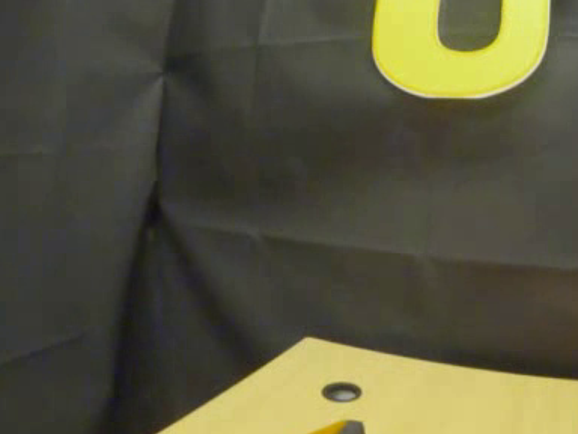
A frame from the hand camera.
Prompt: Check whether the distance from the camera to point <450, 86> is below 80 cm. (yes/no)
Response: yes

Prompt: Is point <203, 388> at less than 50 cm from the camera? (yes/no)
Response: no

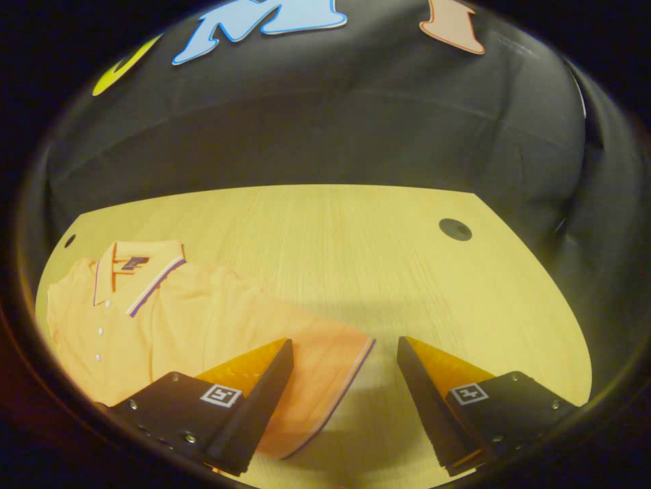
Prompt: Check whether the distance from the camera to point <482, 136> is below 70 cm. (yes/no)
Response: yes

Prompt: Is point <373, 125> at less than 20 cm from the camera? (yes/no)
Response: no

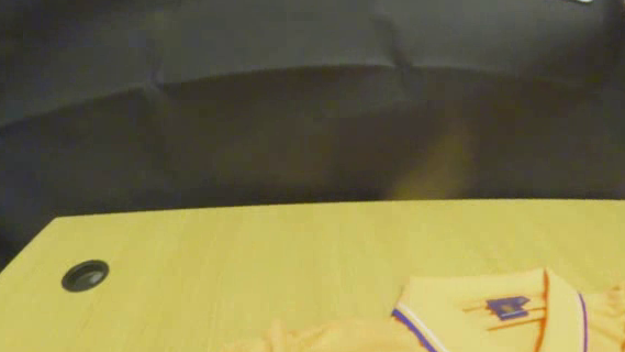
Prompt: Check whether the distance from the camera to point <101, 161> is below 28 cm. (yes/no)
Response: no

Prompt: Is point <445, 187> at less than 100 cm from the camera? (yes/no)
Response: yes

